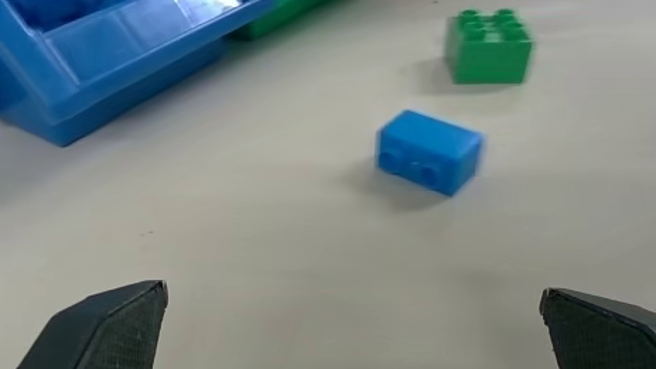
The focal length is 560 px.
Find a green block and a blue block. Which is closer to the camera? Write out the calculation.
Green block: at (488, 47), depth: about 23.9 cm
Blue block: at (424, 150), depth: about 18.5 cm
Comparison: 18.5 < 23.9
Answer: blue block
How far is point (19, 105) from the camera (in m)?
0.21
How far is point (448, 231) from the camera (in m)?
0.18
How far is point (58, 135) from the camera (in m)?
0.21
